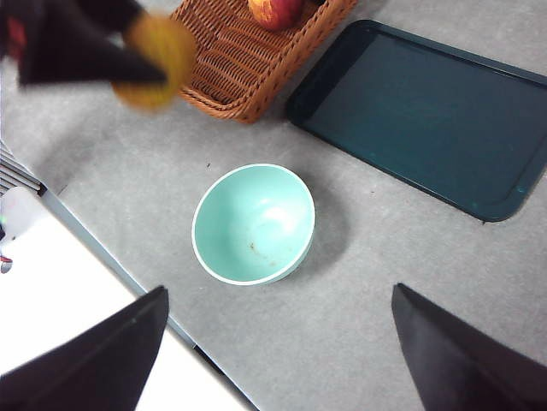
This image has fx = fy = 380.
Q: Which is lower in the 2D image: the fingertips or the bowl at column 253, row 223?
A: the fingertips
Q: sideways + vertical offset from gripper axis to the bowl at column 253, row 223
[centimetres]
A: 2.9 centimetres left; 9.6 centimetres down
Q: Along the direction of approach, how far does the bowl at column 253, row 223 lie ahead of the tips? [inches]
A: about 10.7 inches
